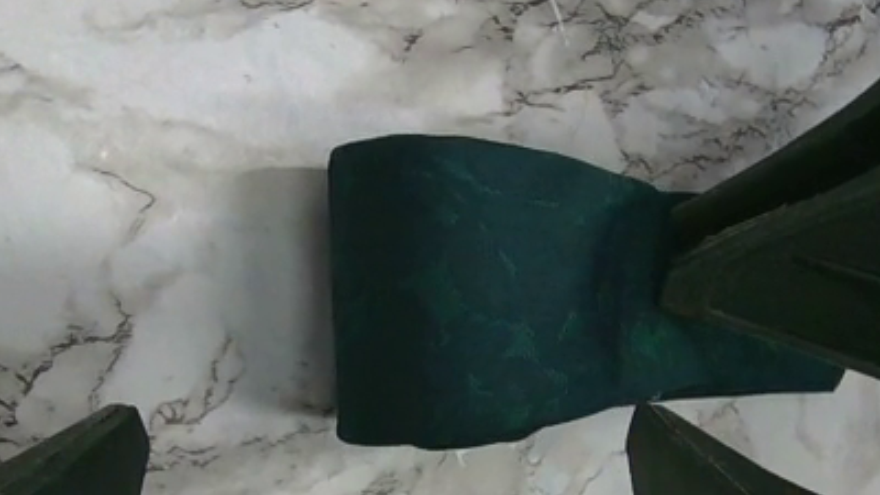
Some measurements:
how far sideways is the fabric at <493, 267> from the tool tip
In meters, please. right by 0.022
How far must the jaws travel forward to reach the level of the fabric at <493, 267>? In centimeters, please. 4.9
